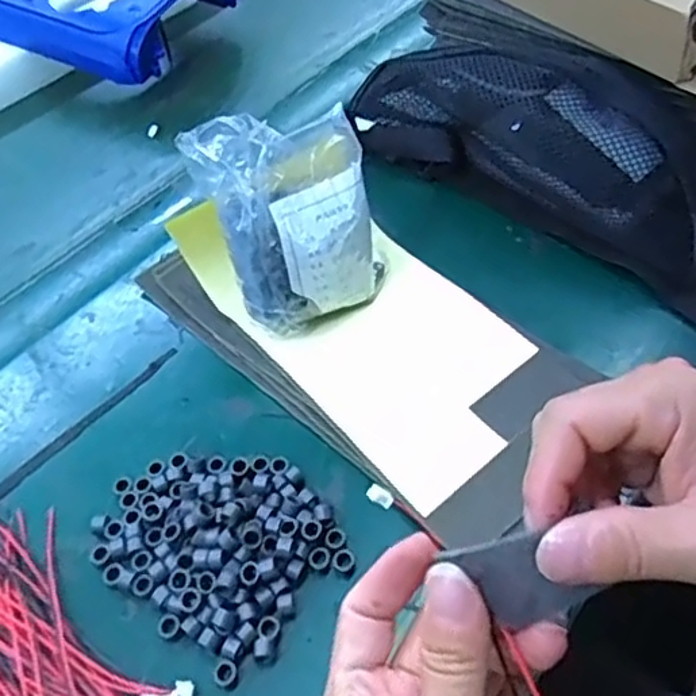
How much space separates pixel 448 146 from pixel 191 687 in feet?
1.200

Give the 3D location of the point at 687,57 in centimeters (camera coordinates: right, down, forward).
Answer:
(20.5, -17.5, 43.8)

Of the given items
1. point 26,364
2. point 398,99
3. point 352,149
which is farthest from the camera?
point 398,99

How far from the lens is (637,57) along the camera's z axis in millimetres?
464

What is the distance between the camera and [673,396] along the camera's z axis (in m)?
0.254

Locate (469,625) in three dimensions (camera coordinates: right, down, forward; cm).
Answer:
(3.8, 8.4, 26.0)

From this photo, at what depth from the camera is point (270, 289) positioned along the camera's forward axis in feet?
1.494

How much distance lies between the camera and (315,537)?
400 mm

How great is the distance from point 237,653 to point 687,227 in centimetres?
34.4

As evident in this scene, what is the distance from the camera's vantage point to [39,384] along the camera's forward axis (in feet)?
1.588

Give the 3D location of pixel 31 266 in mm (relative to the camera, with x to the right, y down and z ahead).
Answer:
(-227, -61, 554)

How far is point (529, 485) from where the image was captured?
0.270 meters

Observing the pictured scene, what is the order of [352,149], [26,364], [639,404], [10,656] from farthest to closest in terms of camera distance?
[26,364] → [352,149] → [10,656] → [639,404]

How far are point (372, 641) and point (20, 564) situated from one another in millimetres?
207

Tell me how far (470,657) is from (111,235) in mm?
412

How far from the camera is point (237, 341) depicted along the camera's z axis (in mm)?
487

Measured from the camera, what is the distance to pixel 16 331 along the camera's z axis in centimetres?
51.3

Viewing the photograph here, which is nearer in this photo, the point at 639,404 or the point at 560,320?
the point at 639,404

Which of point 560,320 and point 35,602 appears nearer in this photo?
point 35,602

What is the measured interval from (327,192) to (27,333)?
0.738ft

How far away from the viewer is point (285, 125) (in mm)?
636

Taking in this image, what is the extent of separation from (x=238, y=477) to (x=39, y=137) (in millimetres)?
405
